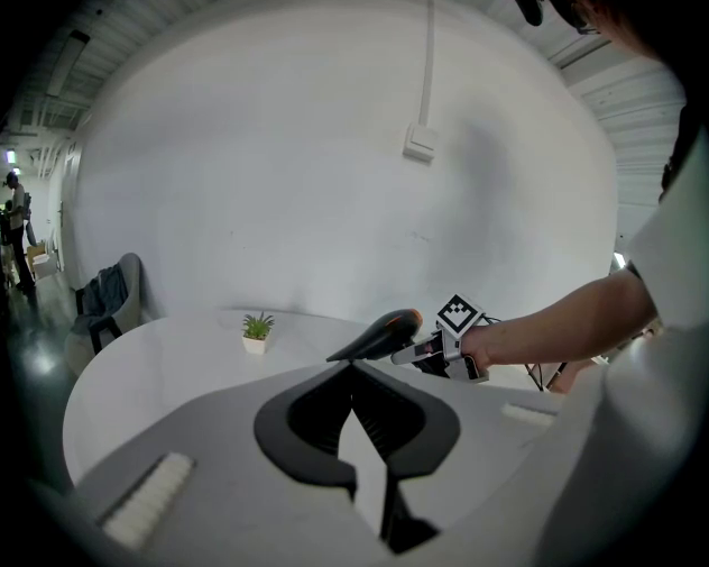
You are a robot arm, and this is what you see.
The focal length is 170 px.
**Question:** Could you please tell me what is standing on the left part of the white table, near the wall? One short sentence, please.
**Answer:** It is a small green plant in a white pot.

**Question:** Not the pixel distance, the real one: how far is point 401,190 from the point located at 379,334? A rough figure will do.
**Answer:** 391 millimetres

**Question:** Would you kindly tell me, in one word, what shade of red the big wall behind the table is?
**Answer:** White

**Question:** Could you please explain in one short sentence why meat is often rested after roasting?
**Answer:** Resting lets the juices settle back into the meat so it stays moist when cut.

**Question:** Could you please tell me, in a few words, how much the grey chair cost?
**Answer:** Sorry, the photo can't show that.

